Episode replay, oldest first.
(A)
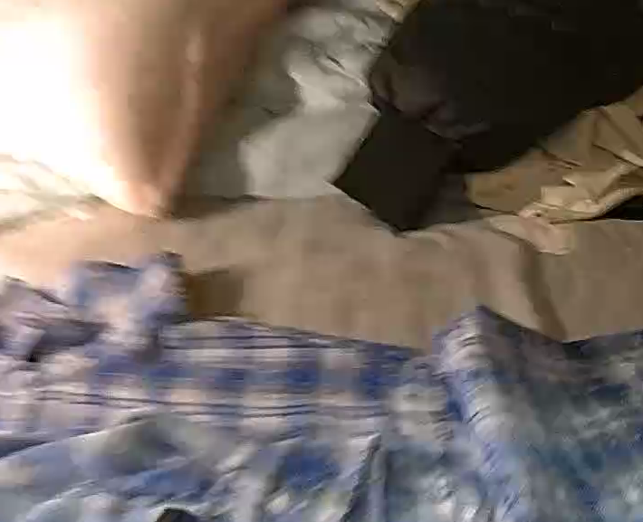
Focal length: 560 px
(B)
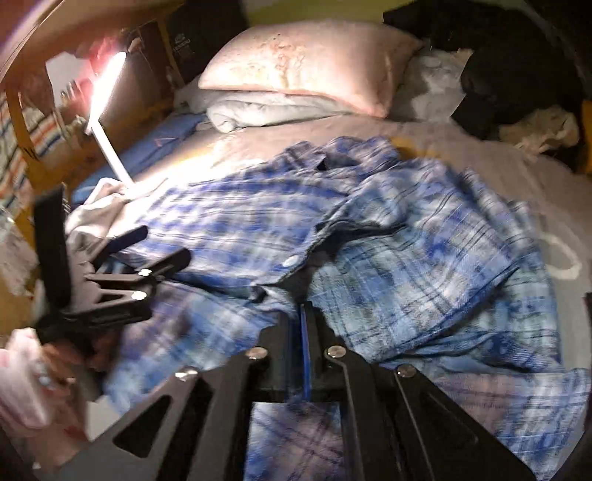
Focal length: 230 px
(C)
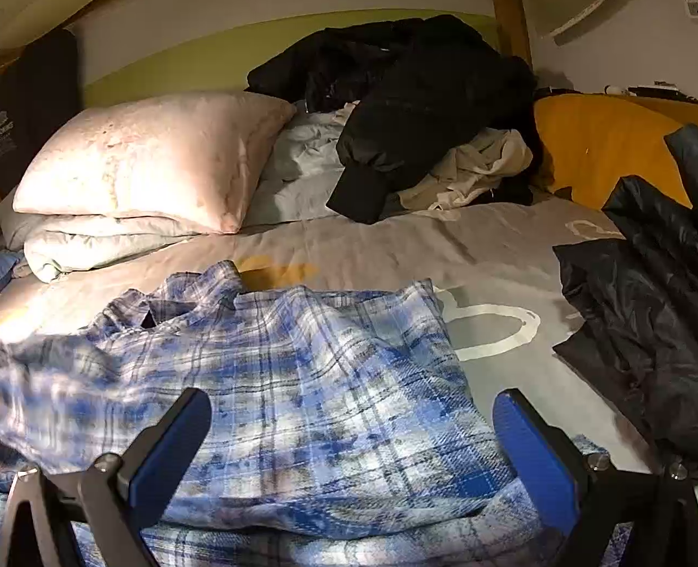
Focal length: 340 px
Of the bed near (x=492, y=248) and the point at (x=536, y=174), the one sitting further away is the point at (x=536, y=174).
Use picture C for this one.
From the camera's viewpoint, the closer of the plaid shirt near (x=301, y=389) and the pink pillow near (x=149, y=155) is the plaid shirt.
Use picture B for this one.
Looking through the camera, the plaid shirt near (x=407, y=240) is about 151 mm away.
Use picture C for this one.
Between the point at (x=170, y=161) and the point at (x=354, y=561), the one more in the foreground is the point at (x=354, y=561).
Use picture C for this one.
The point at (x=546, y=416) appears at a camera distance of 154 mm.
